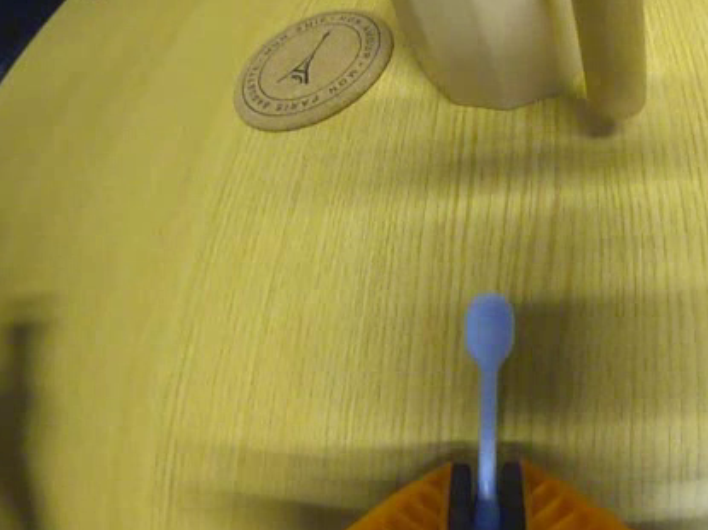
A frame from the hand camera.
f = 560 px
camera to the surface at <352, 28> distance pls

27 centimeters

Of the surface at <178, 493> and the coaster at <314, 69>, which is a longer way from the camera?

the coaster at <314, 69>

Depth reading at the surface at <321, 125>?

24 centimeters

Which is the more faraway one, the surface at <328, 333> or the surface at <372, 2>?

the surface at <372, 2>

